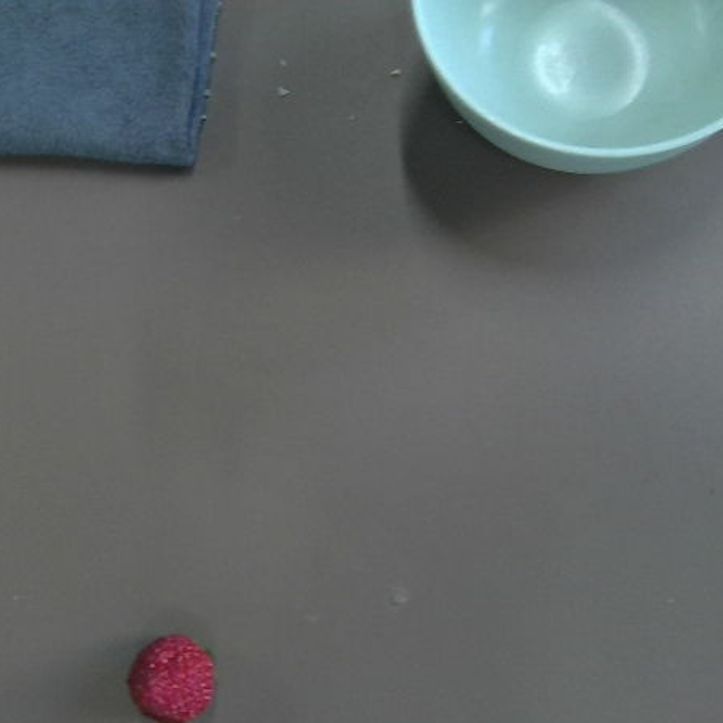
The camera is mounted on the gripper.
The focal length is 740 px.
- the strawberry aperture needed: 3.0 cm
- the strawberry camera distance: 26.7 cm
